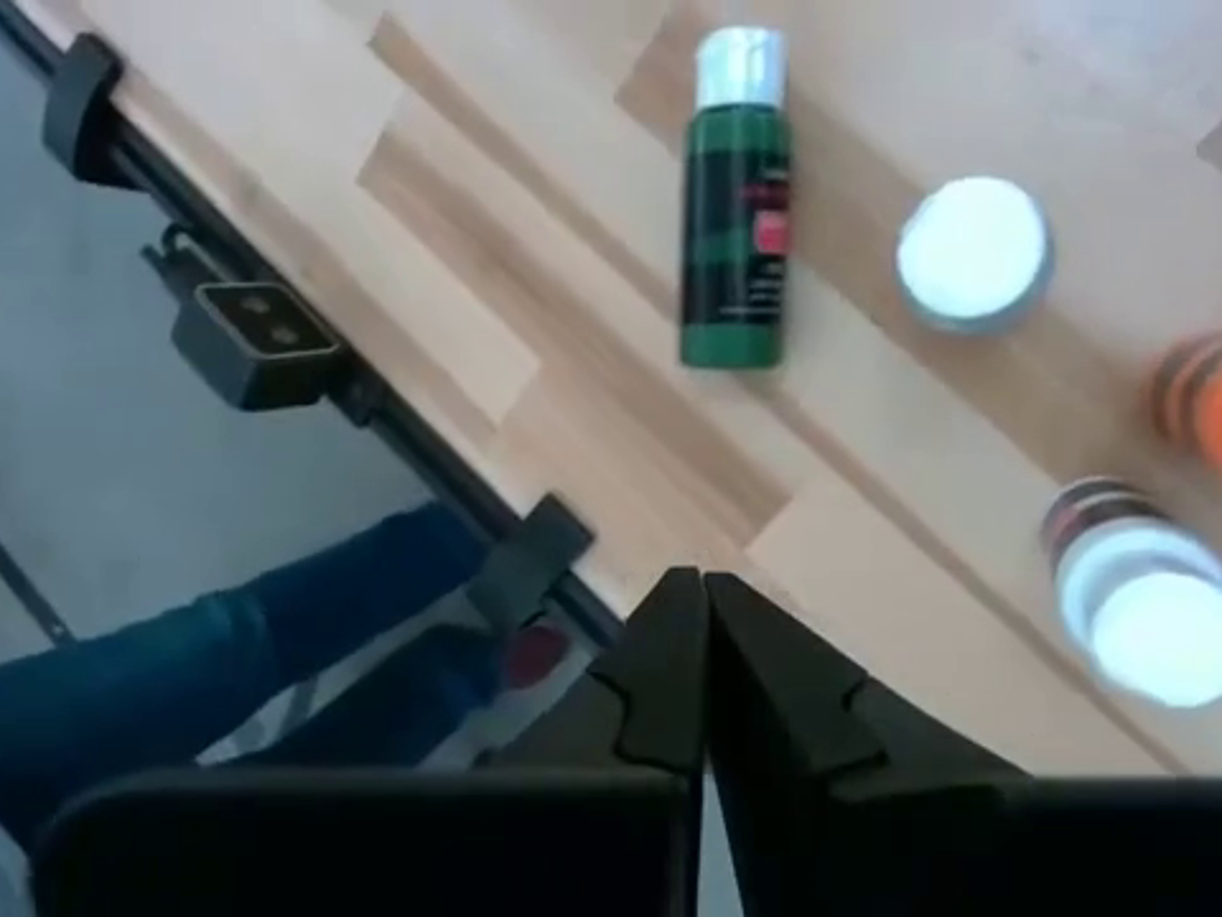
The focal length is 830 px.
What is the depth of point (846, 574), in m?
0.28
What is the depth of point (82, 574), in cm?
173.8
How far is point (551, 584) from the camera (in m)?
0.32
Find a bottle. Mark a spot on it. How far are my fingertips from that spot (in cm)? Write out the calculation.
Where the fingertips would meet: at (707, 604), depth ~ 10.9 cm
Bottle: at (737, 182), depth ~ 24.3 cm
Forward = object depth - fingertip depth = 24.3 - 10.9 = 13.4 cm
Right of the fingertips ~ 2.2 cm
Down from the fingertips ~ -10.1 cm
Straight-line distance = sqrt(forward**2 + right**2 + down**2) = sqrt(13.4**2 + 2.2**2 + (-10.1)**2) = 16.9 cm
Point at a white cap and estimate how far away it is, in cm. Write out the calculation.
Position in the image: (742, 52)
Edges: (698, 67), (785, 67)
Size in the image = 785 - 698 = 87 px
Real size ~ 2.7 cm
Distance from the camera = focal length * real size / size in the image = 830 * 2.7 / 87 = 25.8 cm
